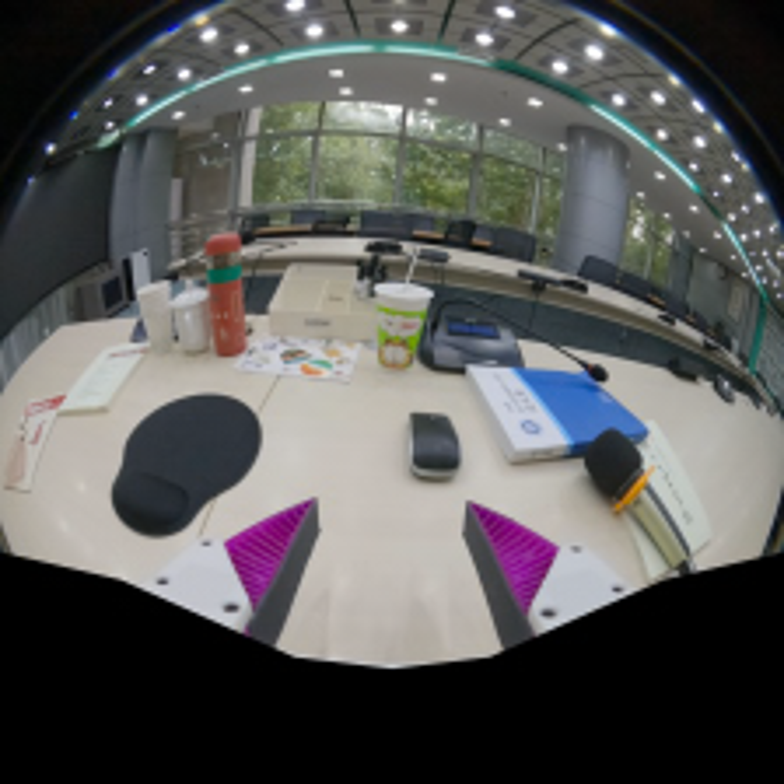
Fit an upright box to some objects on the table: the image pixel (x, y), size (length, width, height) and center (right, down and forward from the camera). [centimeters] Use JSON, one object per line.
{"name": "black computer mouse", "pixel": [435, 449], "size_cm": [7.9, 5.4, 3.1], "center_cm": [4.6, 6.4, 34.7]}

